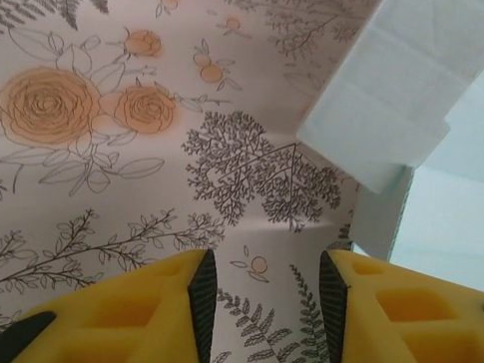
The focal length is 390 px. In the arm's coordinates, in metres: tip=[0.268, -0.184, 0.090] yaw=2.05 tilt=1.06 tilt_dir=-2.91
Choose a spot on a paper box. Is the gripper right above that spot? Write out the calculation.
Paper box: pixel (449, 107)
Where the gripper would land: (192, 306)
Error right in the image ≈ 0.053 m
Error up in the image ≈ 0.048 m
Image right, in the arm's axes = (cos(yaw), sin(yaw)) = (cos(2.05), sin(2.05)) = (-0.461, 0.887)
Image up, in the arm's axes = (-sin(yaw), cos(yaw)) = (-0.887, -0.461)
Move = error right × image right + error up × image up = 0.053 × (-0.461, 0.887) + 0.048 × (-0.887, -0.461) = (-0.067, 0.025) m
Goal = tip + move = (0.268, -0.184) + (-0.067, 0.025) = (0.201, -0.159) m
Length of the move = √((-0.067)² + 0.025²) = 0.072 m
Lined up (within 0.02 m)? 0.072 ≥ 0.02, so no
